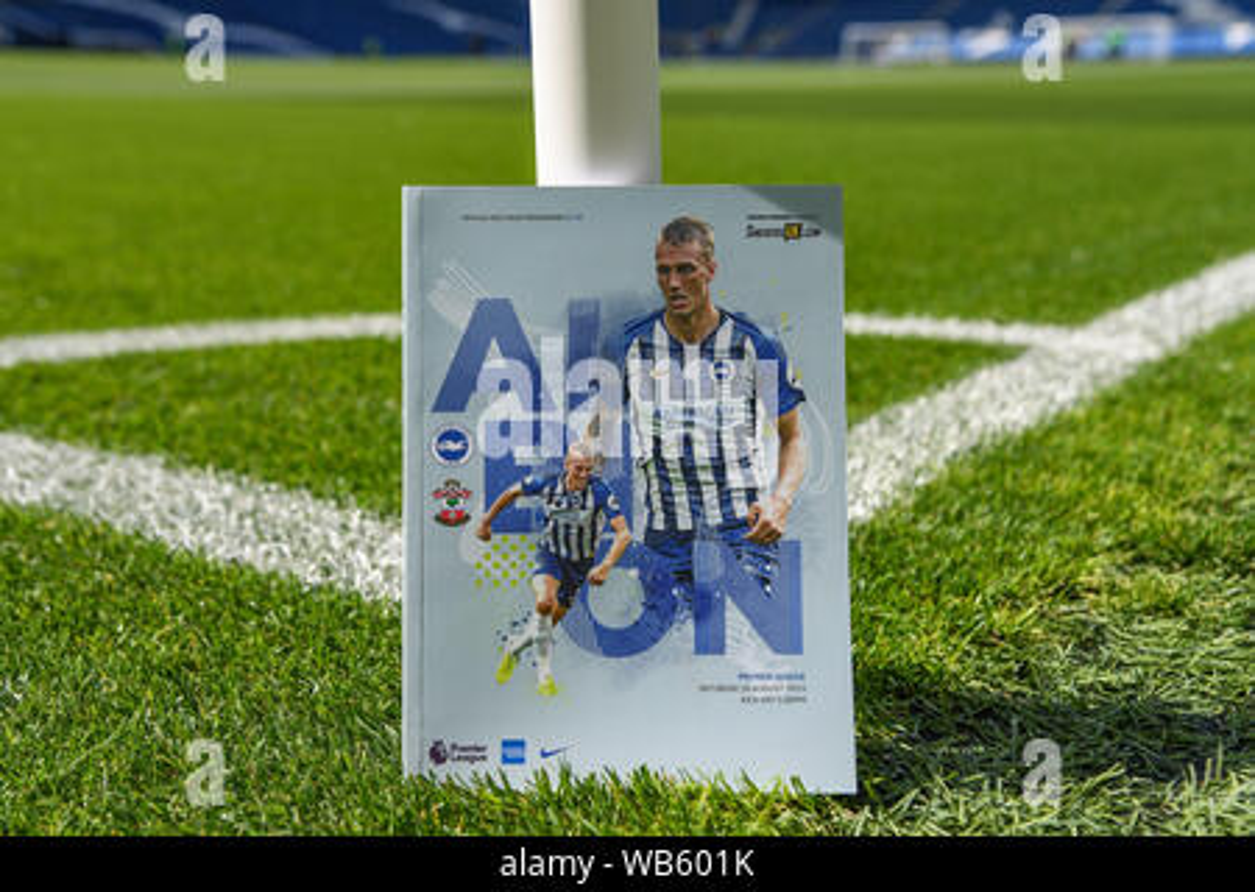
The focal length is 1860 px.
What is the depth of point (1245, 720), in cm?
79.4
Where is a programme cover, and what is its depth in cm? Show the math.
Position in the image: (623, 483)
Edge pixels: (612, 188), (634, 767)
Span in the image = sqrt((634 - 612)^2 + (767 - 188)^2) = 579 px
Actual span ≈ 23.0 cm
Depth = focal length * actual span / span in the image = 1860 * 23.0 / 579 = 73.9 cm
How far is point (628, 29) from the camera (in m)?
0.748
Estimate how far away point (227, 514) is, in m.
1.059
